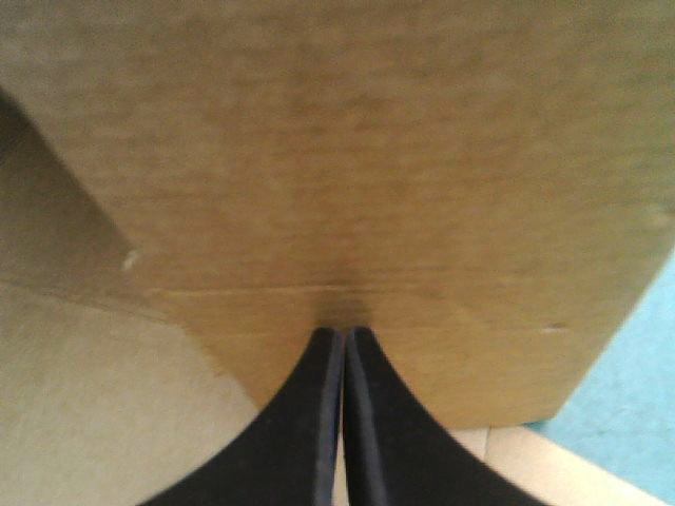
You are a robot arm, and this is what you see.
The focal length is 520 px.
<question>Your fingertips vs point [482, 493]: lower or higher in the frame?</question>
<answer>Higher.</answer>
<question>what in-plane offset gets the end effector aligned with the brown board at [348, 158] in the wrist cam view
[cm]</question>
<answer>0.1 cm to the right and 5.4 cm up.</answer>
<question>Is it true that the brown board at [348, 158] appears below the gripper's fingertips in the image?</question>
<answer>No.</answer>
